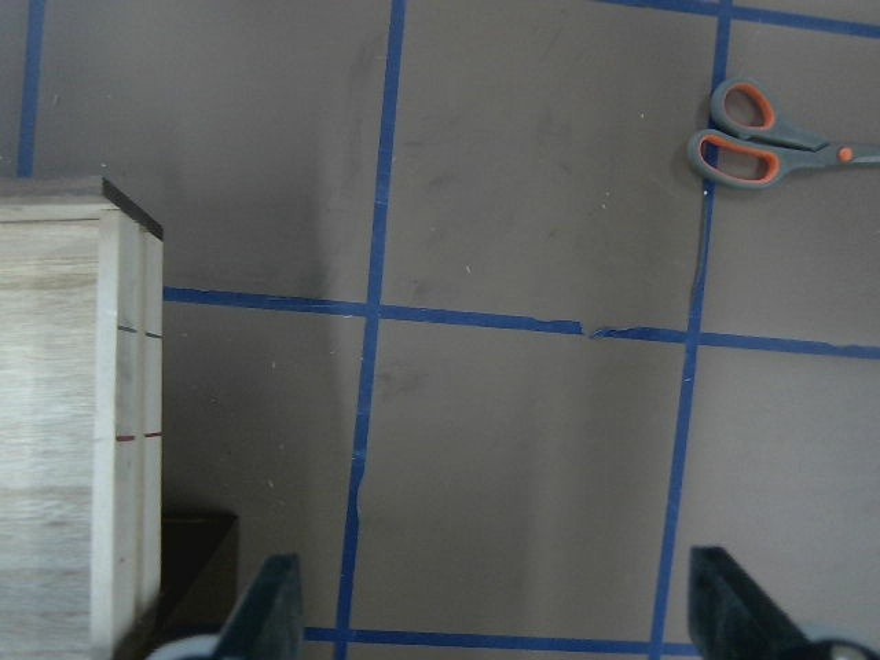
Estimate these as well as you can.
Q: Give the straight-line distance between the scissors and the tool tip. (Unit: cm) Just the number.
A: 44.0
